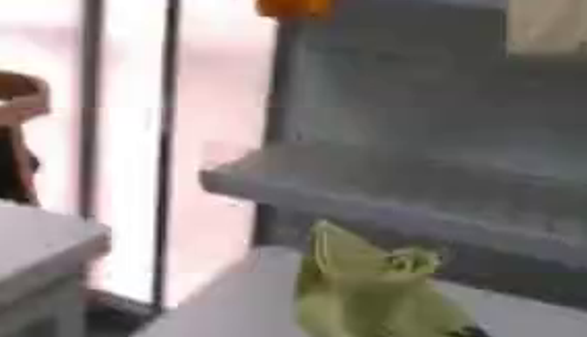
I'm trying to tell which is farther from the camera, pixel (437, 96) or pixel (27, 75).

pixel (27, 75)

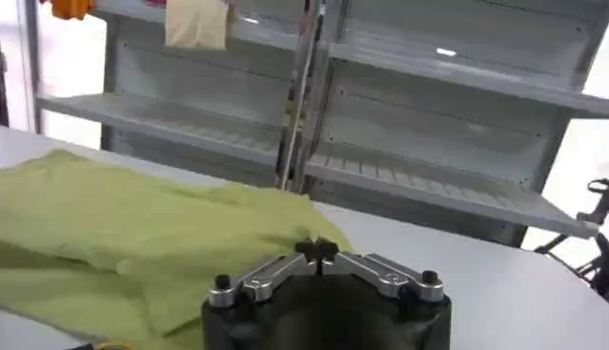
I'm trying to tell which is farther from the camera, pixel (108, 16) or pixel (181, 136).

pixel (108, 16)

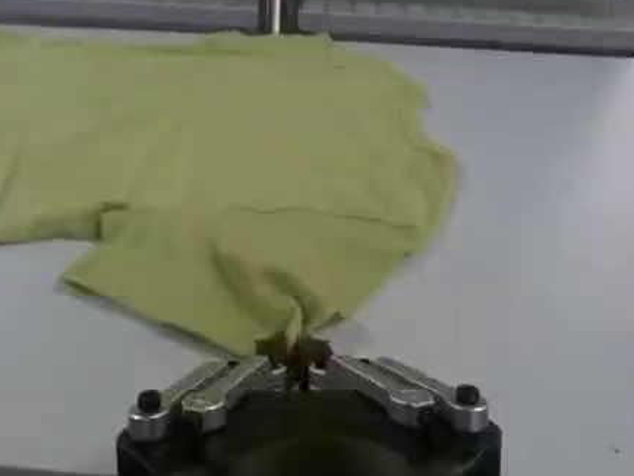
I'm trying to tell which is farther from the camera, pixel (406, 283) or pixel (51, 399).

pixel (406, 283)

